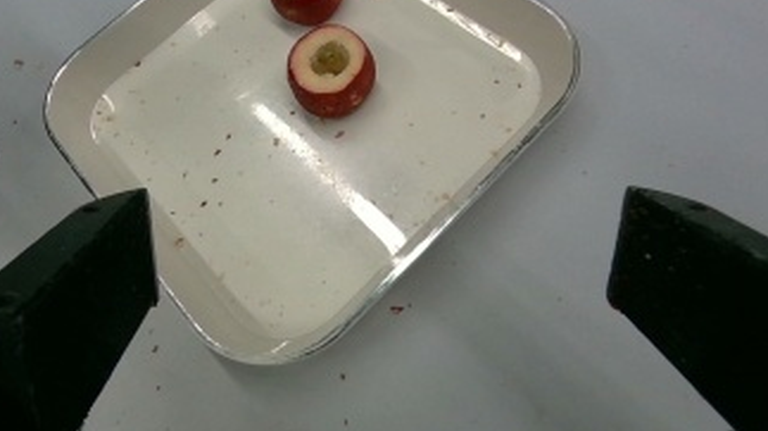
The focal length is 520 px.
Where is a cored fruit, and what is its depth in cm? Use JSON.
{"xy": [329, 63], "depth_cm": 17.9}
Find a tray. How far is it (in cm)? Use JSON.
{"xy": [305, 203], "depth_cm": 17.2}
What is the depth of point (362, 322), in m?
0.15
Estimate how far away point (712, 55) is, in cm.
17.2
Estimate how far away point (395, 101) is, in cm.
18.2
